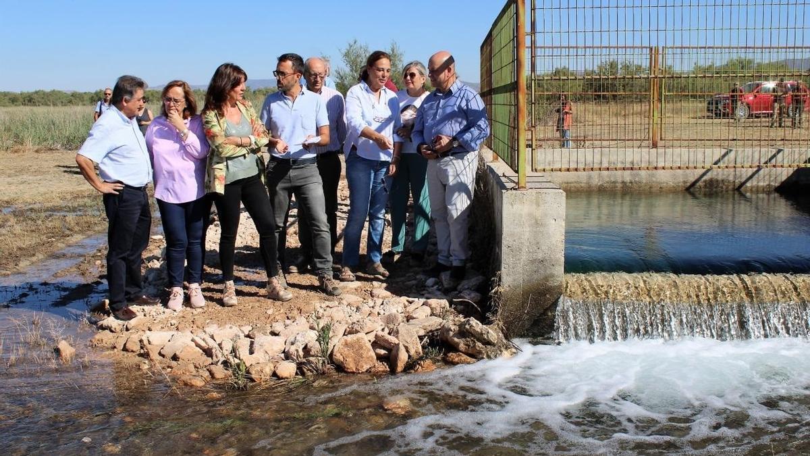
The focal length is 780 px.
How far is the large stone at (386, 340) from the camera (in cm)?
559.4
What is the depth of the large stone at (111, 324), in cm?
601.2
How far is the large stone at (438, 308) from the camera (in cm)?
627.0
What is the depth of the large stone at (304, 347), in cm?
552.7
